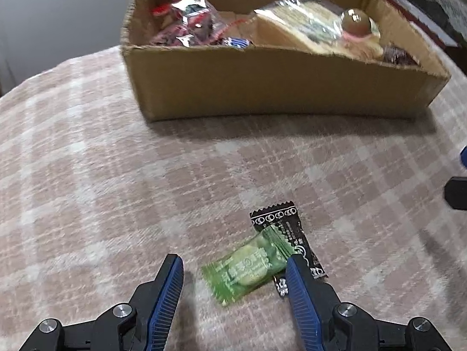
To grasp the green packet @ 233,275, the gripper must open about two centimetres.
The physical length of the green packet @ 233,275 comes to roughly five centimetres.
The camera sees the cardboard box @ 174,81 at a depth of fourteen centimetres.
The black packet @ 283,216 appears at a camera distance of fifteen centimetres.
